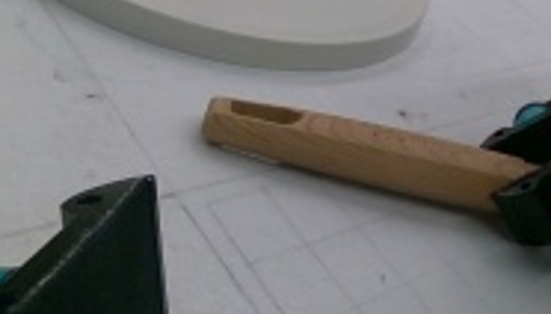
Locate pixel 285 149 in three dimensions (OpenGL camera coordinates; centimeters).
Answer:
(0.4, 0.2, -20.6)

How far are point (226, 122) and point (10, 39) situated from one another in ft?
0.260

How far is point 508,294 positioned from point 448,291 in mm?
21

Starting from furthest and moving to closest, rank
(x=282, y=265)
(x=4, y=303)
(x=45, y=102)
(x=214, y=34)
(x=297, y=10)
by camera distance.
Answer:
(x=297, y=10) > (x=214, y=34) > (x=45, y=102) > (x=282, y=265) > (x=4, y=303)

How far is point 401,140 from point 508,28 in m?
0.181

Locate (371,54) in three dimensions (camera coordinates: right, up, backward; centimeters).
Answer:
(4.2, 4.3, -27.3)

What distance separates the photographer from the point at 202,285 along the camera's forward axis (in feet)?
0.546

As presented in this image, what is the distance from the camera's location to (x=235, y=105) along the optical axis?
0.210m

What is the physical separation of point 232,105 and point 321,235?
51mm

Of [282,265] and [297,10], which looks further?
[297,10]

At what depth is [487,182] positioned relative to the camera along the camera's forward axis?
20.7 cm

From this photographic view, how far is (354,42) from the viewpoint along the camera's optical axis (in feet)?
0.863

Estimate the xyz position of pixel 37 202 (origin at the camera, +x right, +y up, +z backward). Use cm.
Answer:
(-6.1, -1.2, -17.5)

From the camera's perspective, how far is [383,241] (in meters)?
0.195

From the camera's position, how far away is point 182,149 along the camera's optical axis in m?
0.205

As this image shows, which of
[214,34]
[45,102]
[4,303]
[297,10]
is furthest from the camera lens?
[297,10]

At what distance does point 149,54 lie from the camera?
0.239 m

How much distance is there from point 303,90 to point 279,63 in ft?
0.048

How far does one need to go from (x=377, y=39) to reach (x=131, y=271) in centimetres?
20.2

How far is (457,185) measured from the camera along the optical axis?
208mm

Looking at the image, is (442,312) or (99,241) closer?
(99,241)

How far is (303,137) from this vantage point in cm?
20.4

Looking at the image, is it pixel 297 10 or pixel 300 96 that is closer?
pixel 300 96
